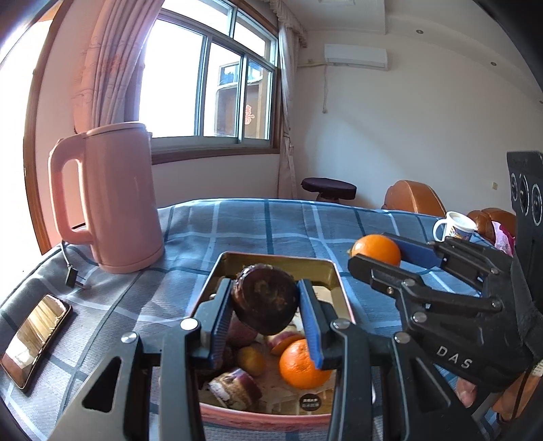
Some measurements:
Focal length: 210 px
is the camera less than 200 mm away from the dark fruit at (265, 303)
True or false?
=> true
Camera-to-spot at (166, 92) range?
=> 973 mm
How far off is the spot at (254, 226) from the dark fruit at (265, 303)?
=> 301 mm
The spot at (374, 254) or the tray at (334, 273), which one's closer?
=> the spot at (374, 254)
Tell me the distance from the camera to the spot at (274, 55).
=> 1778 mm
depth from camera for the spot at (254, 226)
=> 398 mm
